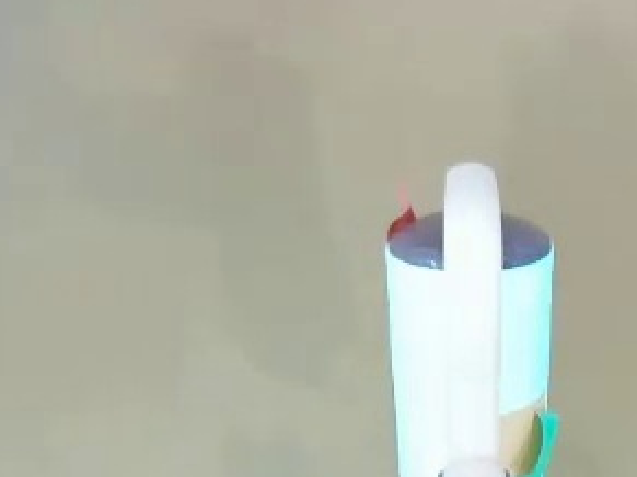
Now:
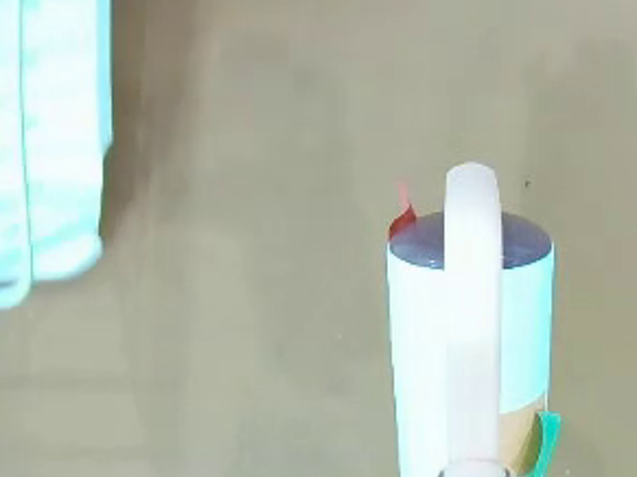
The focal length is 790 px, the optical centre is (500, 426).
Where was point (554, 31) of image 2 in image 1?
[509, 27]
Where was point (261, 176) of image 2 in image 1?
[226, 180]
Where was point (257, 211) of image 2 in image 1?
[223, 215]
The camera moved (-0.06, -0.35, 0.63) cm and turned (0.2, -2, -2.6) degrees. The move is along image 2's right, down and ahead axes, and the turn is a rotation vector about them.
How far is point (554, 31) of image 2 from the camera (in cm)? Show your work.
In image 1: (509, 27)
Lens distortion: too large to triangulate
Depth ≈ 30.6 cm
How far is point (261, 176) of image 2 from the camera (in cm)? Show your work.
In image 1: (226, 180)
Lens distortion: too large to triangulate
Depth ≈ 31.8 cm
